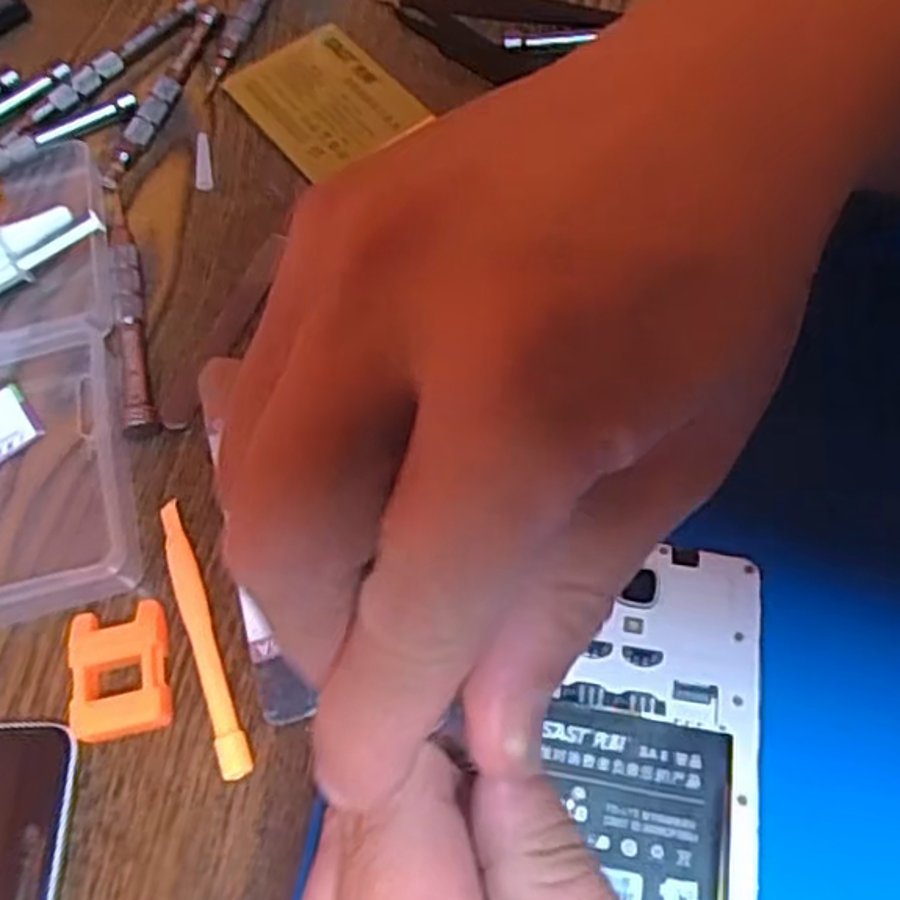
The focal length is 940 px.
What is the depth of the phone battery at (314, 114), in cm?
37.3
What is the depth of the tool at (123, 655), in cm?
26.4
